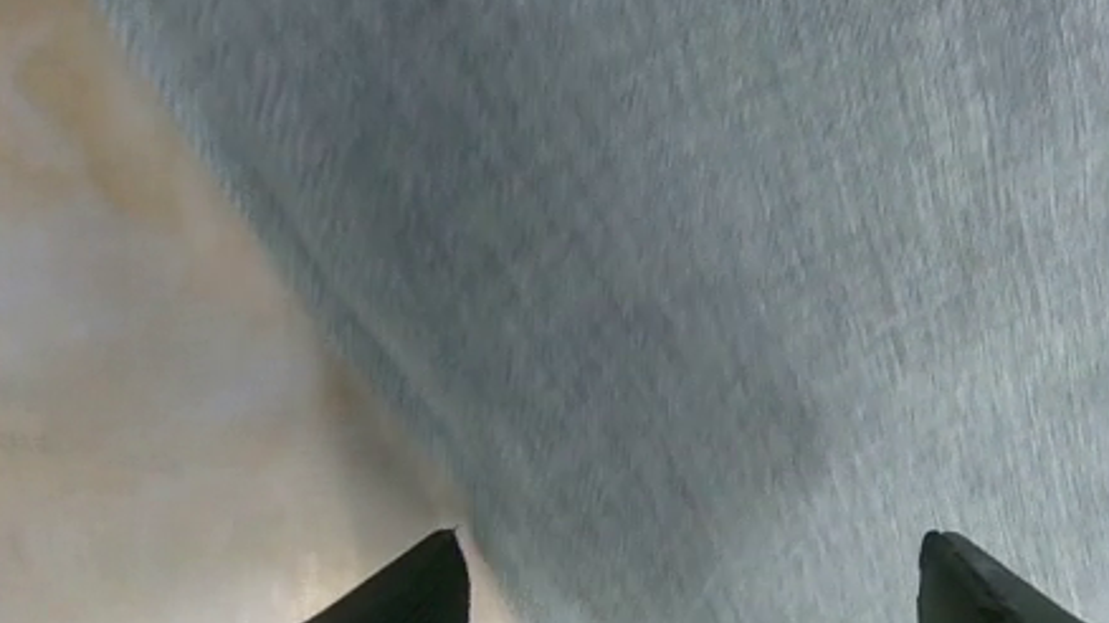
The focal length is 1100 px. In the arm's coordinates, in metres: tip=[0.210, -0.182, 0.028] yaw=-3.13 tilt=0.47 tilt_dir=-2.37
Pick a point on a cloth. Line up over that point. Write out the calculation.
Cloth: pixel (879, 178)
Going straight down, the gripper lands at: (655, 495)
Error right in the image ≈ 0.033 m
Error up in the image ≈ 0.046 m
Image right, in the arm's axes = (cos(yaw), sin(yaw)) = (cos(-3.13), sin(-3.13)) = (-1.000, -0.012)
Image up, in the arm's axes = (-sin(yaw), cos(yaw)) = (0.012, -1.000)
Move = error right · image right + error up · image up = 0.033 · (-1.000, -0.012) + 0.046 · (0.012, -1.000) = (-0.032, -0.046) m
Target = tip + move = (0.210, -0.182) + (-0.032, -0.046) = (0.178, -0.228) m
Distance to move = √((-0.032)² + (-0.046)²) = 0.056 m
Lined up to begin with (within 0.02 m)? 0.056 ≥ 0.02, so no
